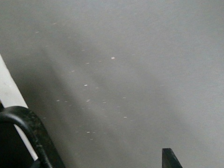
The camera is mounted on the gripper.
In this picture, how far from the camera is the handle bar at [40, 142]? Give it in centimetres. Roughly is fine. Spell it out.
thirteen centimetres
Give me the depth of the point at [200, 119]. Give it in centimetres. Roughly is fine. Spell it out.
twenty-eight centimetres
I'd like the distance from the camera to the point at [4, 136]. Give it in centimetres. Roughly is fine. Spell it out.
fourteen centimetres
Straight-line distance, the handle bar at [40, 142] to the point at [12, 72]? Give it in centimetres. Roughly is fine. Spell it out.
twenty-one centimetres
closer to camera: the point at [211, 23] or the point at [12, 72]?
the point at [211, 23]
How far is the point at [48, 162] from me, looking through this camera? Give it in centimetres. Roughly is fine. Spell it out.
thirteen centimetres
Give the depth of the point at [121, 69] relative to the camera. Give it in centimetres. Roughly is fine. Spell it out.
twenty-eight centimetres
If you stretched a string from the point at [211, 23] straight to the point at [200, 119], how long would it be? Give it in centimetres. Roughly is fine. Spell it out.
fifteen centimetres
